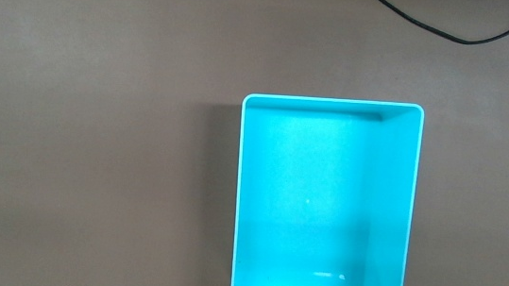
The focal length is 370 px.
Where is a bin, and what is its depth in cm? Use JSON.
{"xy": [325, 102], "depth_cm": 47.5}
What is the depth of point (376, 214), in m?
0.577
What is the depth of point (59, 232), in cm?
58.8
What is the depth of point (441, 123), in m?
0.584
